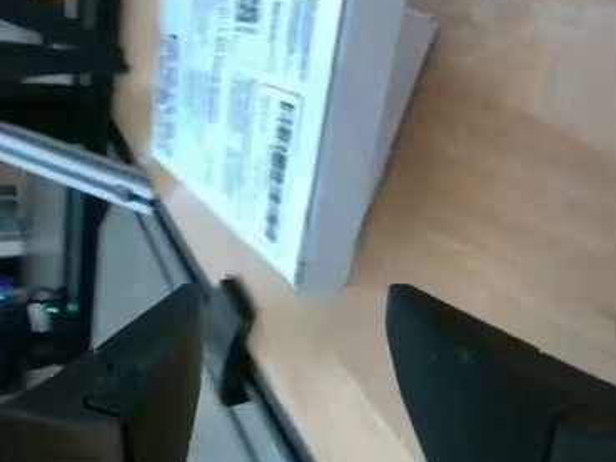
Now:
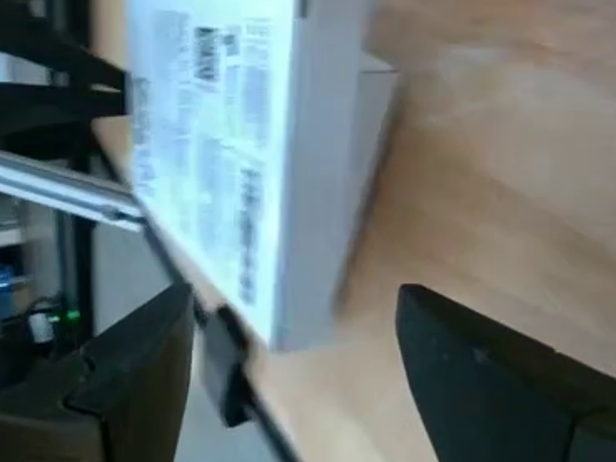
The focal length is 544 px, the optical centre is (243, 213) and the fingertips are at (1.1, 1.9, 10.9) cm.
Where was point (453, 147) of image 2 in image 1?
[480, 86]
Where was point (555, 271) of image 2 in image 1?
[579, 200]
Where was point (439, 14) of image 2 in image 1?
out of view
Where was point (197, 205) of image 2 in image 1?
[224, 151]
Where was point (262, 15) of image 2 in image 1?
out of view
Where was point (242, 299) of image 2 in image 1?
[265, 238]
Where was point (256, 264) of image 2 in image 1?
[285, 197]
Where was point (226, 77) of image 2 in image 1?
[270, 14]
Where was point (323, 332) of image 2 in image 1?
[342, 273]
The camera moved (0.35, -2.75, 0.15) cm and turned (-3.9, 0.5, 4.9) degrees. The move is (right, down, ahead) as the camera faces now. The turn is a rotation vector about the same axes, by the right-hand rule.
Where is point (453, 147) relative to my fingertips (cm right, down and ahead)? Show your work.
In image 1: (480, 86)
Lens distortion: small
Corrected for the turn = (480, 86) rotated by (3.9, -0.5, -4.9) degrees = (466, 27)
Disparity in y = 27 − 147 = -120 px
Pixels from centre = 27 − 213 = -186 px
Depth = (focal length × move down − pixels from centre × move ahead) ÷ disparity = (544 × (-2.75) − (-186) × 0.15) ÷ (-120) = (-1496 − (-27.9)) ÷ (-120) = -1468.1 ÷ (-120) = 12.2 cm
Right of the camera = (x − centre x) × depth ÷ focal length = (453 − 243) × 12.2 ÷ 544 = 4.7 cm
Down from the camera = (y − centre y) × depth ÷ focal length = (147 − 213) × 12.2 ÷ 544 = -1.5 cm
From the fingertips = (right, down, depth) − fingertips = (4.7, -1.5, 12.2) − (1.1, 1.9, 10.9) = (3.6, -3.4, 1.3) cm
Would the fingertips close on that exact spot? no
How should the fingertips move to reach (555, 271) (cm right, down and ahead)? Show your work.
In image 1: (579, 200)
Lens distortion: small
Corrected for the turn = (579, 200) rotated by (3.9, -0.5, -4.9) degrees = (570, 135)
Disparity in y = 135 − 271 = -136 px
Pixels from centre = 135 − 213 = -78 px
Depth = (focal length × move down − pixels from centre × move ahead) ÷ disparity = (544 × (-2.75) − (-78) × 0.15) ÷ (-136) = (-1496 − (-11.7)) ÷ (-136) = -1484.3 ÷ (-136) = 10.9 cm
Right of the camera = (x − centre x) × depth ÷ focal length = (555 − 243) × 10.9 ÷ 544 = 6.3 cm
Down from the camera = (y − centre y) × depth ÷ focal length = (271 − 213) × 10.9 ÷ 544 = 1.2 cm
From the fingertips = (right, down, depth) − fingertips = (6.3, 1.2, 10.9) − (1.1, 1.9, 10.9) = (5.2, -0.7, 0.0) cm
Would the fingertips close on that exact spot? no
